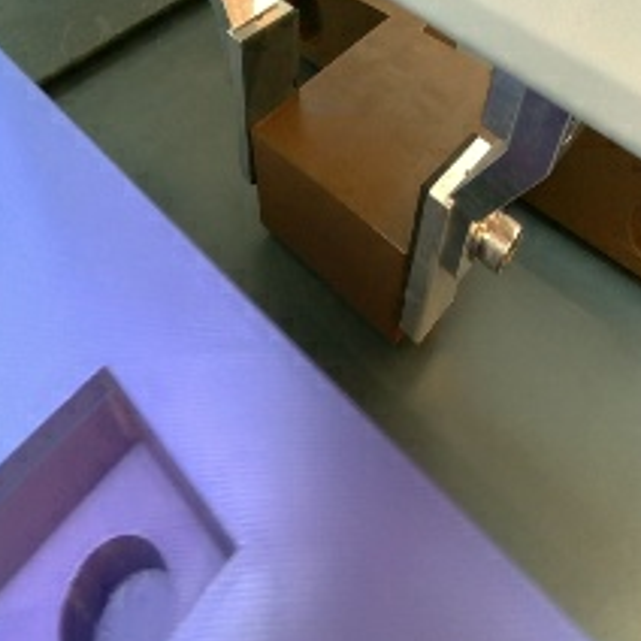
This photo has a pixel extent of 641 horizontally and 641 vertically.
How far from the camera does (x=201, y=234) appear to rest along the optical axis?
0.170 m

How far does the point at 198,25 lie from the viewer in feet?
0.801

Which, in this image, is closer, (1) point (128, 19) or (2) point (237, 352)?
(2) point (237, 352)

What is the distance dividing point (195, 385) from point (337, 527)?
2.8 centimetres

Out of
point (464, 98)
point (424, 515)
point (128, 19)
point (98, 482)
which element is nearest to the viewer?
point (424, 515)

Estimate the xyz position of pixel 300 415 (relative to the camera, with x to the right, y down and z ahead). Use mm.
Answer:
(-3, 11, 72)

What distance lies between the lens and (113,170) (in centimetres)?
10.2

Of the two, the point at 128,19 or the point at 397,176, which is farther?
the point at 128,19

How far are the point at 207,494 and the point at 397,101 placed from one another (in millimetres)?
127

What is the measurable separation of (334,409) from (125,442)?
0.144 feet

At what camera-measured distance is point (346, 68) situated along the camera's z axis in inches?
6.72

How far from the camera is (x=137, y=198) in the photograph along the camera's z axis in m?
0.097

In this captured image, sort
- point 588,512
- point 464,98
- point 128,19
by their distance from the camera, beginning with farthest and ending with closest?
point 128,19 → point 464,98 → point 588,512

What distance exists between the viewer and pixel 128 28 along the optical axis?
229 millimetres

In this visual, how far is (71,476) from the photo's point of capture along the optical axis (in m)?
0.082

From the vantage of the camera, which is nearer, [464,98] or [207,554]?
[207,554]

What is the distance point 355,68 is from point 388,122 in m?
0.027

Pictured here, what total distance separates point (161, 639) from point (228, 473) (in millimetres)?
38

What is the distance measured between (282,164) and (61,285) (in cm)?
7.9

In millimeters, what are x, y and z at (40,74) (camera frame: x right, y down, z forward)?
(-126, -83, 208)

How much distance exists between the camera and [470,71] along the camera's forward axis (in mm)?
169

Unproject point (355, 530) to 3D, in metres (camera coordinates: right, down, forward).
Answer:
(0.005, 0.021, 0.064)

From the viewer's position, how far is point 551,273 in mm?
159
